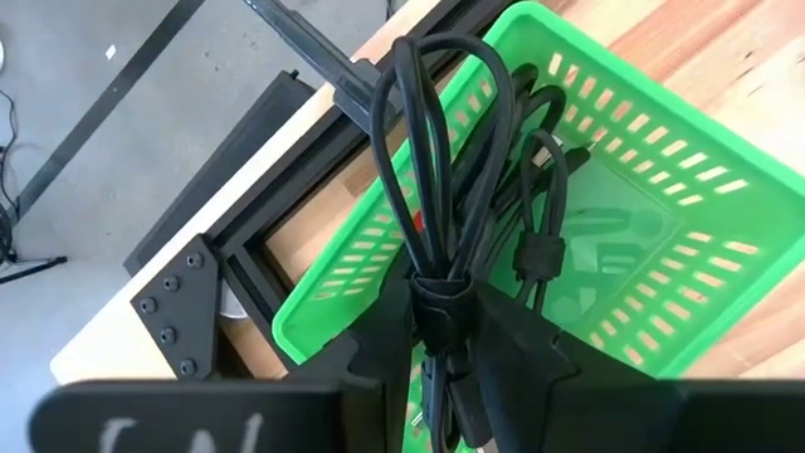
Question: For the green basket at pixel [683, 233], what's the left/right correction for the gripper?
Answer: About 4.1 in right.

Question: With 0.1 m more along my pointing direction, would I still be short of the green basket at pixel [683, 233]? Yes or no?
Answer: No.

